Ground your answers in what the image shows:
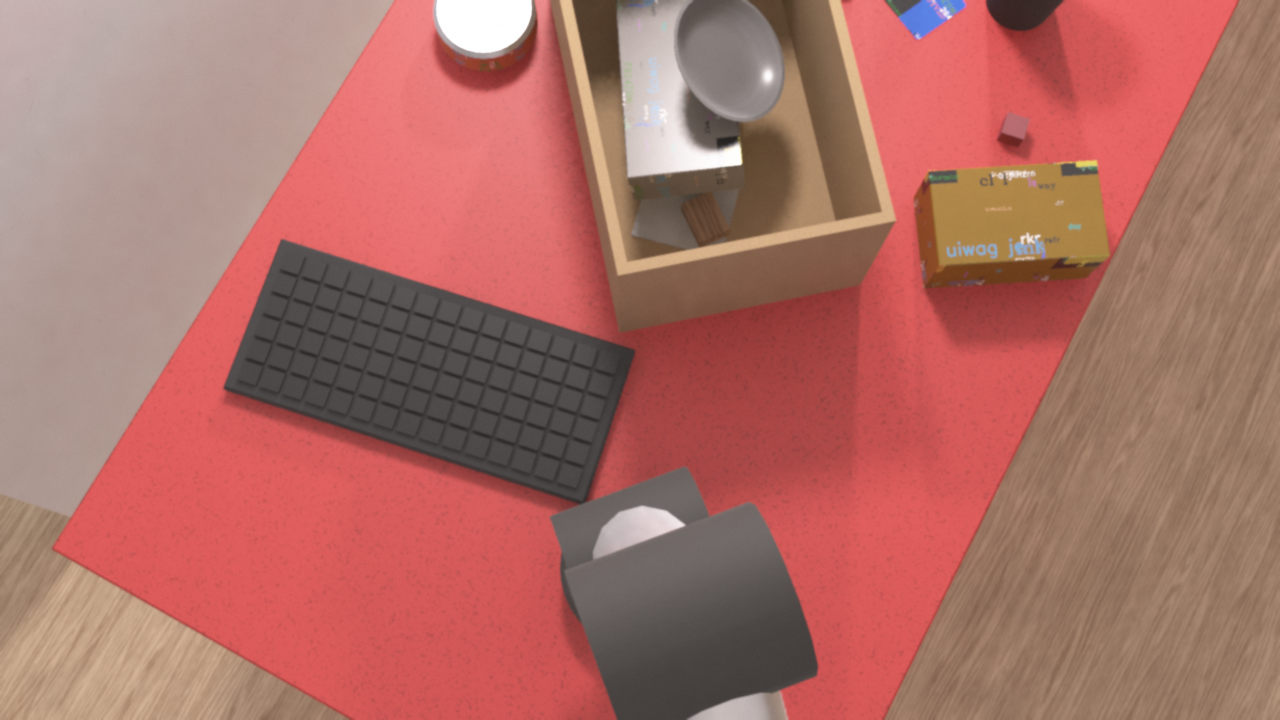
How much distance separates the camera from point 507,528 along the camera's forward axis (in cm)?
120.0

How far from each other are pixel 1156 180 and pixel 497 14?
3.390 ft

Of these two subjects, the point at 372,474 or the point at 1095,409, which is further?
the point at 1095,409

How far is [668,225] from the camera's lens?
49.16 inches

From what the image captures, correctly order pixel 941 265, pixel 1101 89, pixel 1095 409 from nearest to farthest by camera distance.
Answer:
1. pixel 941 265
2. pixel 1101 89
3. pixel 1095 409

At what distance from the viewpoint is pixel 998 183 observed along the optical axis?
1.19m

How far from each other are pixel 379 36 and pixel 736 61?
12.36 inches

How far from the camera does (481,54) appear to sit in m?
1.25

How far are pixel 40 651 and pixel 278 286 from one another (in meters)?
0.82

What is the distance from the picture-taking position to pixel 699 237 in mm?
1229

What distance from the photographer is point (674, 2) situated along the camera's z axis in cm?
121.9

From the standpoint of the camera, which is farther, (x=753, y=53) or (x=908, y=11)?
(x=908, y=11)

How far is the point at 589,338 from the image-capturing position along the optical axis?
121.9 centimetres

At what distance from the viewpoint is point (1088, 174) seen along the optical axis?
1.20 m

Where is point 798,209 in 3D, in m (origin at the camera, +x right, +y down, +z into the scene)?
(0.130, -0.123, 1.255)

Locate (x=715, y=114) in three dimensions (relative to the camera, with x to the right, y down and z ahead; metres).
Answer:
(0.058, -0.189, 1.180)

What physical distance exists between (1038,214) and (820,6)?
235 millimetres
